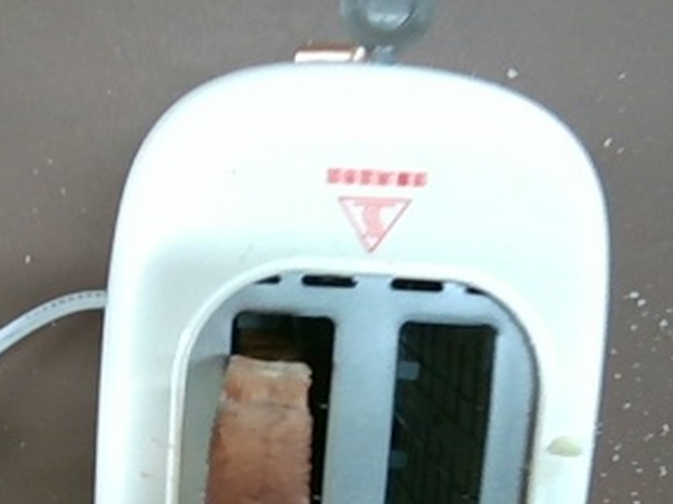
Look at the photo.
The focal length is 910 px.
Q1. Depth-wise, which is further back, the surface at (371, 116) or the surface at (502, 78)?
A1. The surface at (502, 78) sits farther back.

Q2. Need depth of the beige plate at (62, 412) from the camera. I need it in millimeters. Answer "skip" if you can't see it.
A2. skip

